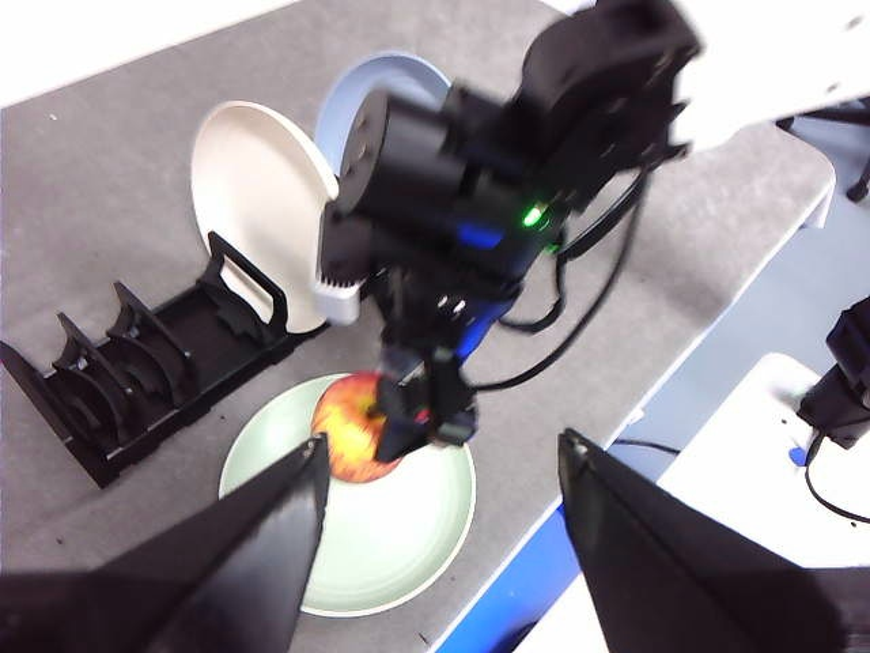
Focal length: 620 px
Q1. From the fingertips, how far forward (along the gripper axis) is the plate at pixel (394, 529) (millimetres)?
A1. about 292 millimetres

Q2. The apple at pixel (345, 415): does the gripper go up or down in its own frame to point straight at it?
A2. down

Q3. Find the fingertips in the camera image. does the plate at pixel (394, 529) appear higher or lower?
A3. lower

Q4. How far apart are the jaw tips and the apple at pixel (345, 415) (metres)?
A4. about 0.356 metres

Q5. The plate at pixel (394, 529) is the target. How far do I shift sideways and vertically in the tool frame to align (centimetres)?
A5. left 4.0 centimetres, down 25.3 centimetres

